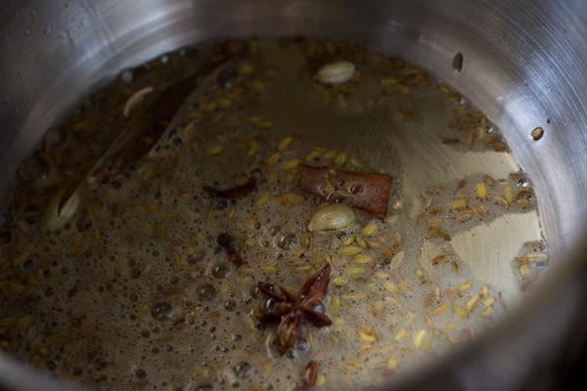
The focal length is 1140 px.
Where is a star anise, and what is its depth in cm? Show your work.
Location: (296, 308)
Endpoints: (277, 344), (330, 268)
Apparent span = √((330 - 277)² + (344 - 268)²) = 93 px
True span ≈ 2.5 cm
Distance = focal length · true span / apparent span = 1140 · 2.5 / 93 = 30.6 cm
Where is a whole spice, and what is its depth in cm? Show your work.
Location: (149, 126)
Endpoints: (57, 208), (227, 60)
Apparent span = √((227 - 57)² + (208 - 60)²) = 225 px
True span ≈ 6.9 cm
Distance = focal length · true span / apparent span = 1140 · 6.9 / 225 = 35.0 cm
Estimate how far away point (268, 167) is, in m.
0.336
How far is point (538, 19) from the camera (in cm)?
33.1
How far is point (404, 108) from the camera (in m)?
0.346
